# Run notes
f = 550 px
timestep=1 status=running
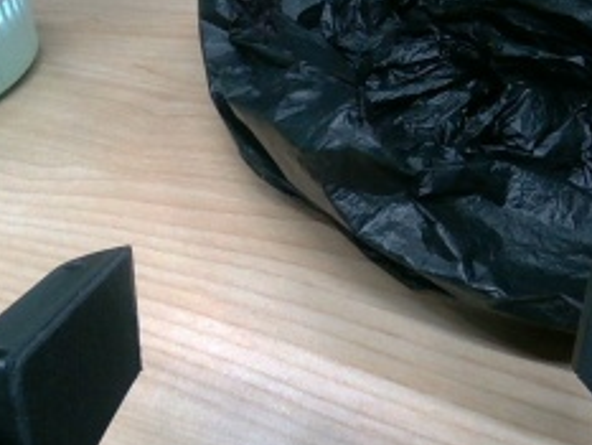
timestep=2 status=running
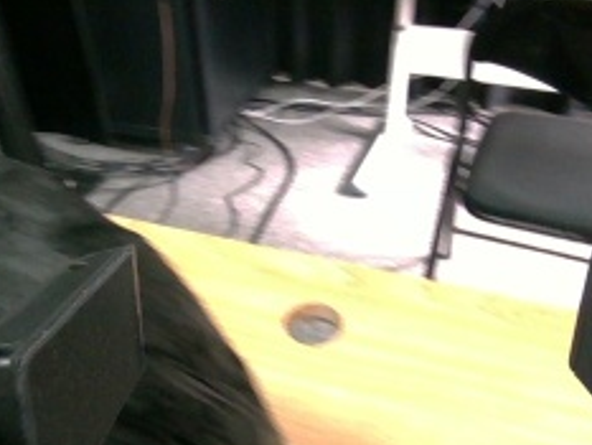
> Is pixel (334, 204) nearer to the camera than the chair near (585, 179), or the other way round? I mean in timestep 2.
the chair near (585, 179)
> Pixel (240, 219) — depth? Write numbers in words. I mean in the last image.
one thousand five hundred eighty-nine millimetres
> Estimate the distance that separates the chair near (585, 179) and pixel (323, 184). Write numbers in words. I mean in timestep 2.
eight hundred eighty-nine millimetres
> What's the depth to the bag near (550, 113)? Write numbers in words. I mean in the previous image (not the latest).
two hundred twenty-three millimetres
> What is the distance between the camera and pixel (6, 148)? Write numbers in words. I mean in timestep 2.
one thousand five hundred sixty-six millimetres
